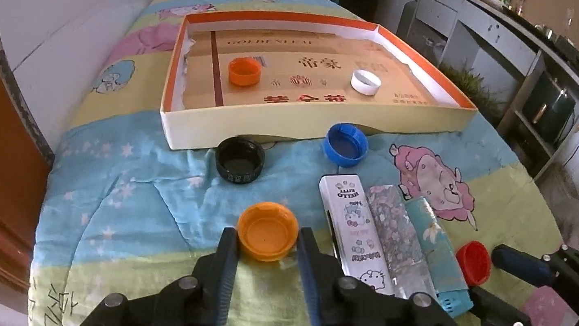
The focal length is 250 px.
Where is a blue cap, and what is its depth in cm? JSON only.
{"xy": [345, 143], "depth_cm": 17.4}
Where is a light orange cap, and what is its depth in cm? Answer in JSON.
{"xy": [268, 236], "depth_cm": 12.5}
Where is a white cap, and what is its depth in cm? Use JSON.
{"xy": [365, 82], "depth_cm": 23.9}
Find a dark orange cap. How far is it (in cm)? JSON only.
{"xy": [245, 71], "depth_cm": 22.4}
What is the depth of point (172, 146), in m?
0.157
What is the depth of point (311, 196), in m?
0.149
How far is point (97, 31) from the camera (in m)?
0.248
